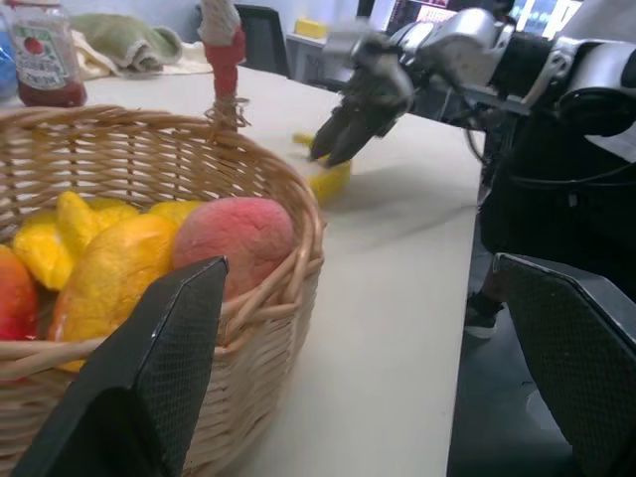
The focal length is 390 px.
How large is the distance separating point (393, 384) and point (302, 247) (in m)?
0.12

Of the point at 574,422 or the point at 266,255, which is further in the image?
the point at 266,255

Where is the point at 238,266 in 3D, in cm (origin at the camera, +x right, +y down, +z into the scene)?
(-3.4, 1.1, 16.7)

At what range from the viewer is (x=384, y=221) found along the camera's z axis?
0.40 meters

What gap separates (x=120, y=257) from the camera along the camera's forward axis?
0.584ft

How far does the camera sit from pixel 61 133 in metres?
0.23

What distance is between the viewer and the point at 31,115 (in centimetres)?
21.7

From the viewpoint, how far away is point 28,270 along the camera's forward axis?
211mm

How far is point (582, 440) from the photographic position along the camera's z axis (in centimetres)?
6.8

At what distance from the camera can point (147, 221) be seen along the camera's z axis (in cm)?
18.9

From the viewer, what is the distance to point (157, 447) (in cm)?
6.1

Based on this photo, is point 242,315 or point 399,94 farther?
point 399,94

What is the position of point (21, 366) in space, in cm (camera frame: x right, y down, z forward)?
(-7.5, 3.2, 9.9)

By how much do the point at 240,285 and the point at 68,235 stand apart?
0.12m

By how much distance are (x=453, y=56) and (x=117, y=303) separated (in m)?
0.34

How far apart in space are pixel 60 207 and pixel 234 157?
104 mm

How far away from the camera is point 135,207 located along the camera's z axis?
0.27 metres

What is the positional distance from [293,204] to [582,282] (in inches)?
6.22

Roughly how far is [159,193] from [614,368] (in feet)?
0.89

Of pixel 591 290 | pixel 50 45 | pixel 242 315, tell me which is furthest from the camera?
pixel 50 45

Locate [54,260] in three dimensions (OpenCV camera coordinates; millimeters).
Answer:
(-142, 11, 210)

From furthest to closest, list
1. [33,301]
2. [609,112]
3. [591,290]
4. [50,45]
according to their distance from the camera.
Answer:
[50,45], [609,112], [33,301], [591,290]
